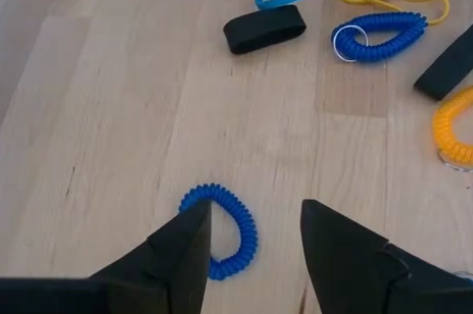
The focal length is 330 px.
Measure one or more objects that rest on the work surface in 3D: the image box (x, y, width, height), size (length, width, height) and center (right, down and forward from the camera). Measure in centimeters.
1. black fabric strap: [224, 5, 82, 49], [5.4, 2.4, 1.6], [2.0, -9.0, 24.0] cm

